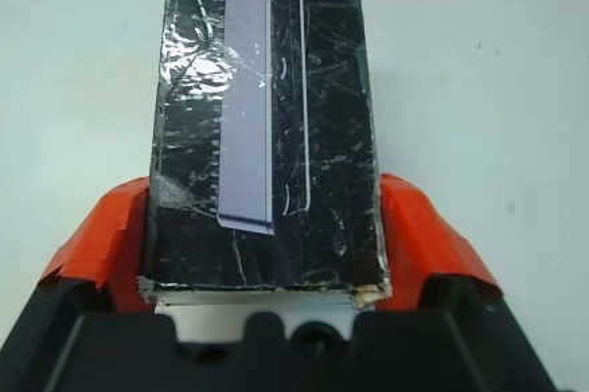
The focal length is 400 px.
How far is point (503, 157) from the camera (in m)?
0.17
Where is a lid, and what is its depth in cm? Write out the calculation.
Pixel: (262, 116)
Edges: (156, 106), (371, 109)
Size in pixels = √((371 - 156)² + (109 - 106)²) = 215 px
Physical size ≈ 5.9 cm
Distance = focal length × physical size / size in pixels = 400 × 5.9 / 215 = 11.0 cm
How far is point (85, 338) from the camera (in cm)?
5.6
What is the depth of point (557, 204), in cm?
16.4
